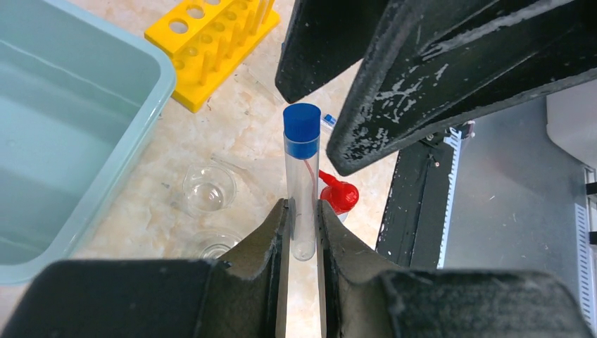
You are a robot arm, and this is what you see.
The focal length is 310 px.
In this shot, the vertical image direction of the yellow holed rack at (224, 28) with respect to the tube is up.
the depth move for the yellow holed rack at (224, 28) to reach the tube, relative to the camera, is closer
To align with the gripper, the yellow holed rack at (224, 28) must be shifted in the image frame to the right.
